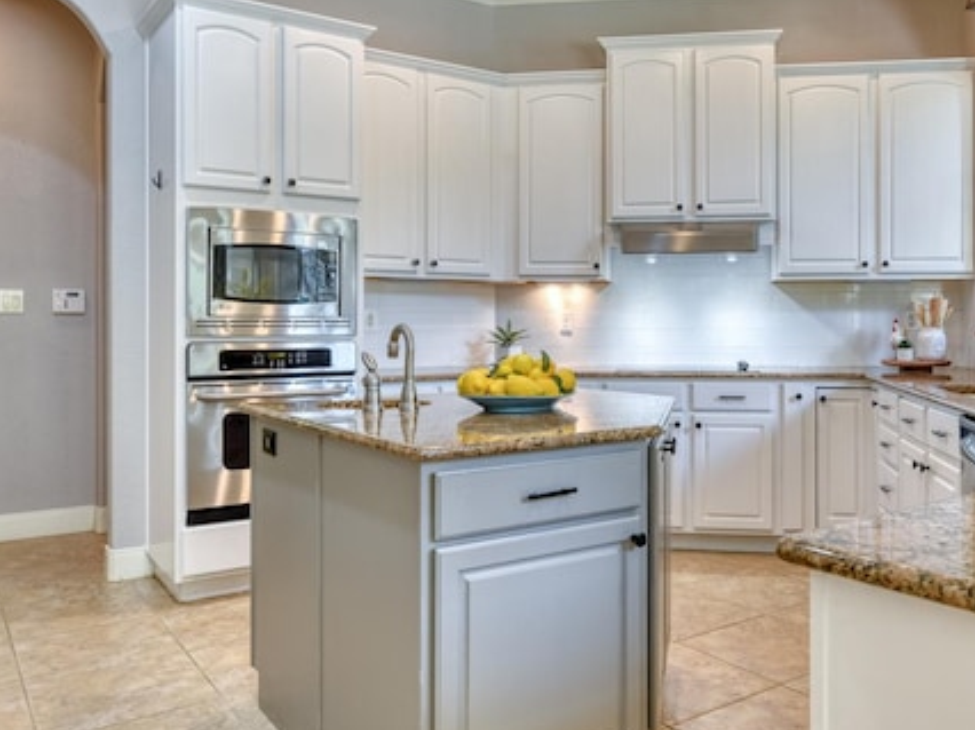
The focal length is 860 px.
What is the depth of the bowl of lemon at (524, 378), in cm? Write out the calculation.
Edge pixels: (456, 385), (577, 381)
True size ≈ 32.0 cm
Size in the image = √((577 − 456)² + (385 − 381)²) = 121 px
Distance = focal length × true size / size in the image = 860 × 32.0 / 121 = 227.4 cm
